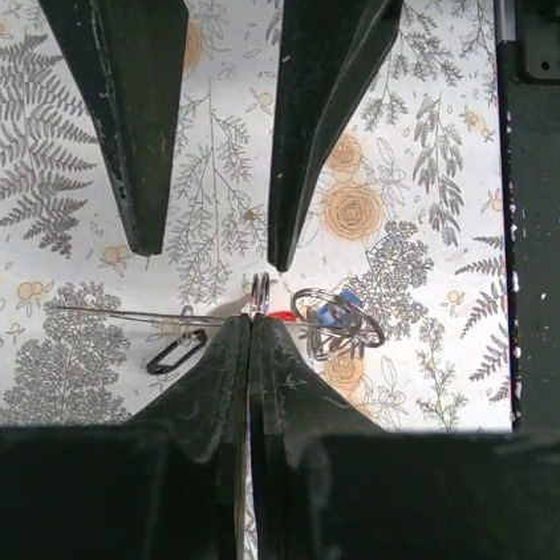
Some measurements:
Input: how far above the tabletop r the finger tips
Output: 230 mm.
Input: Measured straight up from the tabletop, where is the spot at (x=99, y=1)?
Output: 272 mm.
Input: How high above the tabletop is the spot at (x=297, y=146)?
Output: 259 mm.
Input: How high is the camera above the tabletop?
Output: 380 mm.
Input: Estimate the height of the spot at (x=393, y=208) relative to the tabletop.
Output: 0 mm.
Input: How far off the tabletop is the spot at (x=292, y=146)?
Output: 259 mm.
